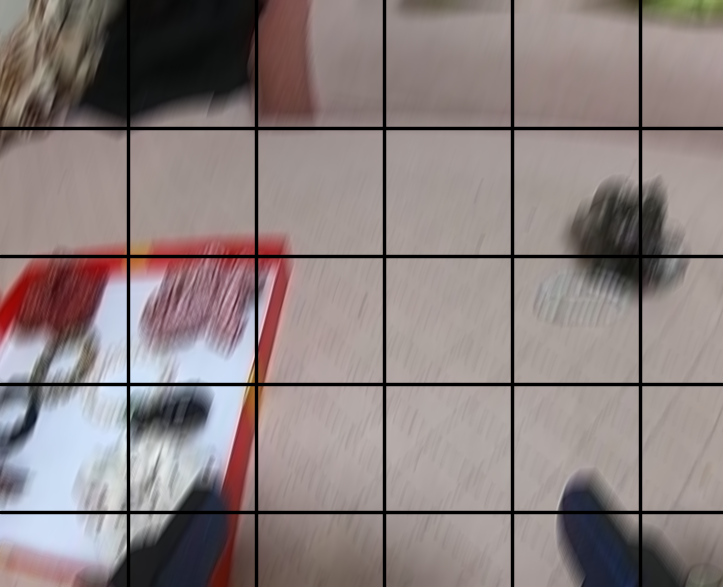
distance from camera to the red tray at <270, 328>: 340 mm
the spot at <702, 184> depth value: 475 mm
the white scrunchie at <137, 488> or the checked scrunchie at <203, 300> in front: the white scrunchie
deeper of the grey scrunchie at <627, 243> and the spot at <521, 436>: the grey scrunchie at <627, 243>
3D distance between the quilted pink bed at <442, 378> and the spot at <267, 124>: 484 mm
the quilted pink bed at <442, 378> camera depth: 316 mm
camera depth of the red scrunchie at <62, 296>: 362 mm
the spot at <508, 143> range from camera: 554 mm
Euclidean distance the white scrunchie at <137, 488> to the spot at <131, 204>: 382 mm
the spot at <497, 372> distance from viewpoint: 315 mm
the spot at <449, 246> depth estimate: 415 mm
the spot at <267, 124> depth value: 660 mm
